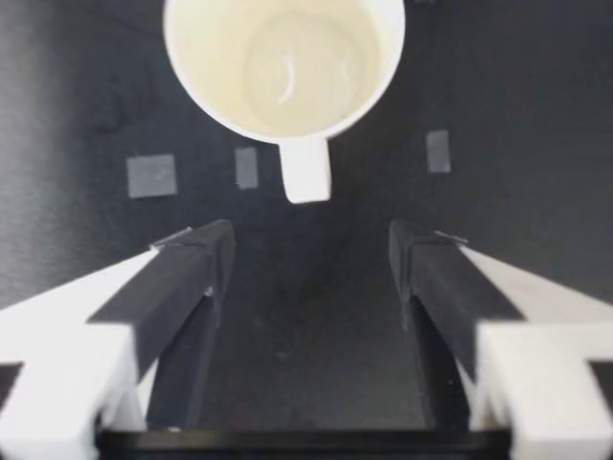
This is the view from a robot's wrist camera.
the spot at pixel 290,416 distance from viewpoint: 0.290 m
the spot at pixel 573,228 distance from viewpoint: 0.278 m
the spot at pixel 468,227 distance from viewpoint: 0.281 m
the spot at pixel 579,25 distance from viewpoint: 0.274 m
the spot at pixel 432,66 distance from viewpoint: 0.280 m
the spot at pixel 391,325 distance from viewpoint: 0.285 m
